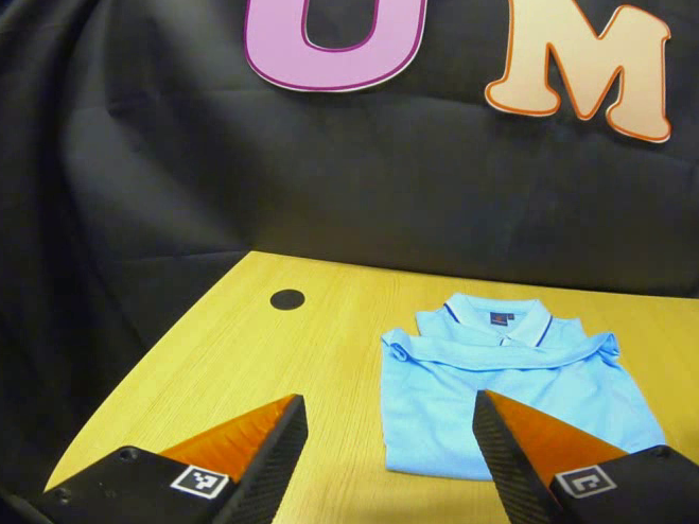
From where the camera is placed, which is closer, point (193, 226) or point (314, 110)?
point (314, 110)

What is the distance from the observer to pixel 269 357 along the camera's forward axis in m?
0.392

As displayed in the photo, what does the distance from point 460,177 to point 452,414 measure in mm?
361

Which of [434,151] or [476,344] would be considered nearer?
[476,344]

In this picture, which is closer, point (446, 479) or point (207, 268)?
point (446, 479)

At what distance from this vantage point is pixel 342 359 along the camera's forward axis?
15.44 inches

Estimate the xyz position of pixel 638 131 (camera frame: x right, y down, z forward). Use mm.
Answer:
(423, -228, 333)

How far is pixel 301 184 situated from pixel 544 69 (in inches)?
16.44

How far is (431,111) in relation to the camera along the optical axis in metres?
0.418

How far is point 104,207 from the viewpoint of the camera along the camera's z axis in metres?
0.553

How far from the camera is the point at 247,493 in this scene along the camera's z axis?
0.074 meters

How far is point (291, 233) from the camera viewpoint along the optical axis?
1.918 feet

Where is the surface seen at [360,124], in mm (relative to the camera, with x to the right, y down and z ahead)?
(10, -223, 450)

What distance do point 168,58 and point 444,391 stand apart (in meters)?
0.707

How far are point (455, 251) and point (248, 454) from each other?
1.617 ft

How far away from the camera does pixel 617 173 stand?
0.386 m

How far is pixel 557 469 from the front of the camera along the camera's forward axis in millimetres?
69

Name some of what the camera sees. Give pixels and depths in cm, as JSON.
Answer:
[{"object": "wooden table", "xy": [310, 338], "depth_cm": 42.5}, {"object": "light blue polo shirt", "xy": [501, 379], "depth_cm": 34.5}]
